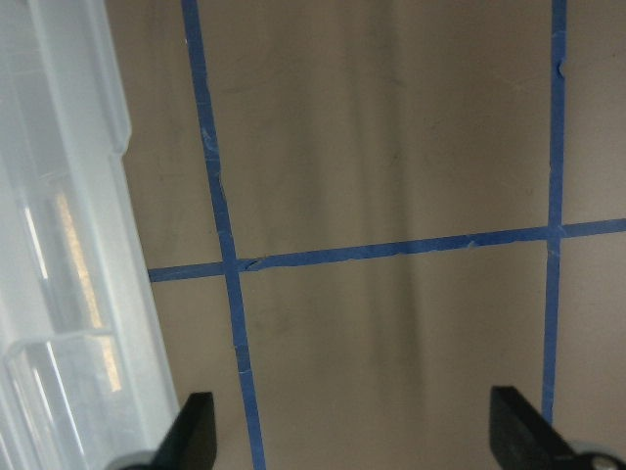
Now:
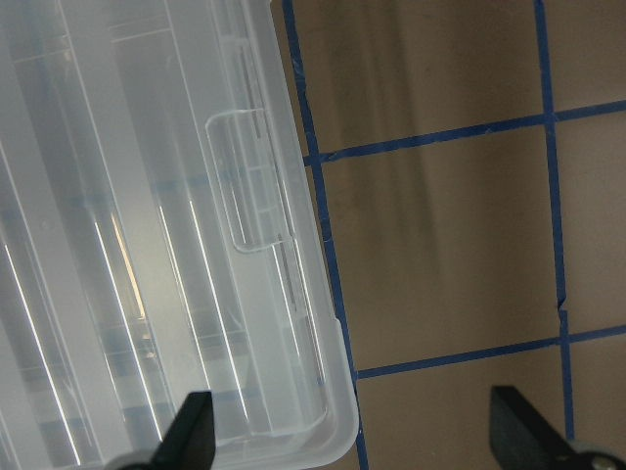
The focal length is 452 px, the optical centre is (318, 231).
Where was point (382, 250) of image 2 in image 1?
[318, 387]
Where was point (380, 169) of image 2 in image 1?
[320, 286]
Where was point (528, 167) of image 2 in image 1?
[520, 294]
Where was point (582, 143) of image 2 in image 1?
[594, 266]
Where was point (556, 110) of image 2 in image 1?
[564, 222]
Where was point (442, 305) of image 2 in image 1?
[393, 456]
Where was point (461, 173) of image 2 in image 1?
[430, 296]
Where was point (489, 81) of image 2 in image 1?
[479, 179]
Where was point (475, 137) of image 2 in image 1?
[453, 251]
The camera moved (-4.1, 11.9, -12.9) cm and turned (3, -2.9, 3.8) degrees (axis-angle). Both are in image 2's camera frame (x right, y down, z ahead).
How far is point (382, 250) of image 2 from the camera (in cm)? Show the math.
Same point in image 1: (318, 387)
Lens distortion: small
With the camera's turn undone = (318, 387) rotated by (-3, 2.9, -3.8) degrees = (352, 413)
Shift in y = 413 - 250 = 163 px
Pixels from centre = 413 - 231 = 182 px
Depth = (focal length * move down - pixels from centre * move ahead) / shift = (452 * 11.9 - 182 * (-12.9)) / 163 = (5378.8 - (-2347.8)) / 163 = 7726.6 / 163 = 47.4 cm
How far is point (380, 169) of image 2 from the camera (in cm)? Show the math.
Same point in image 1: (320, 286)
Lens distortion: small
With the camera's turn undone = (320, 286) rotated by (-3, 2.9, -3.8) degrees = (347, 309)
Shift in y = 309 - 169 = 140 px
Pixels from centre = 309 - 231 = 78 px
Depth = (focal length * move down - pixels from centre * move ahead) / shift = (452 * 11.9 - 78 * (-12.9)) / 140 = (5378.8 - (-1006.2)) / 140 = 6385 / 140 = 45.6 cm
